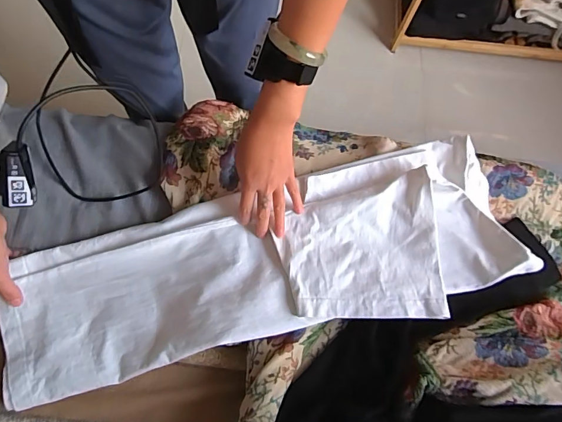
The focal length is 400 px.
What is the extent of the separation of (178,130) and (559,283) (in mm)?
603

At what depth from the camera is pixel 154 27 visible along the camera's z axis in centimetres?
56.9

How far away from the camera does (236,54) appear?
647 millimetres

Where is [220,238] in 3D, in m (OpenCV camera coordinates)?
(-0.087, 0.039, 0.560)

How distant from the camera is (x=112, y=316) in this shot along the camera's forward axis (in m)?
0.532

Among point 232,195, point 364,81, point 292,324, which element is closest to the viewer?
point 292,324

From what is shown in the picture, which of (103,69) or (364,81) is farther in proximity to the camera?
(364,81)

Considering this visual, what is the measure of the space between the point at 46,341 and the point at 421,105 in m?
1.309

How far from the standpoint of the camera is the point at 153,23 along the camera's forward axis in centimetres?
55.4

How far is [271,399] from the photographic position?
1.552 ft

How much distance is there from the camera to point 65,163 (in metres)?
0.605

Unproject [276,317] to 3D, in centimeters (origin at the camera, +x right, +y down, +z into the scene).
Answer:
(-0.8, 13.7, 51.2)

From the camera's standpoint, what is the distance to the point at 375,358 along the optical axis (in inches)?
19.84

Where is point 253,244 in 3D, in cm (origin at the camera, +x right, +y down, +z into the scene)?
(-4.0, 4.7, 56.0)

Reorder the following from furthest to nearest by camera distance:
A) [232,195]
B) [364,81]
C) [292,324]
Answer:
1. [364,81]
2. [232,195]
3. [292,324]

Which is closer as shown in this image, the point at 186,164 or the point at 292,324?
the point at 292,324

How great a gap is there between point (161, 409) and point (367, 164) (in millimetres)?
441

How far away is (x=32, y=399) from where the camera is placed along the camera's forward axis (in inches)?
18.94

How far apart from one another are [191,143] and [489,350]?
0.488 meters

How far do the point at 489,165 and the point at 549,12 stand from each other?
0.969 metres

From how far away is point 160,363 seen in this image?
506 mm

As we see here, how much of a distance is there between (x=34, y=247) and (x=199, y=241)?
0.250m

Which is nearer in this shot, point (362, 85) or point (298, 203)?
point (298, 203)
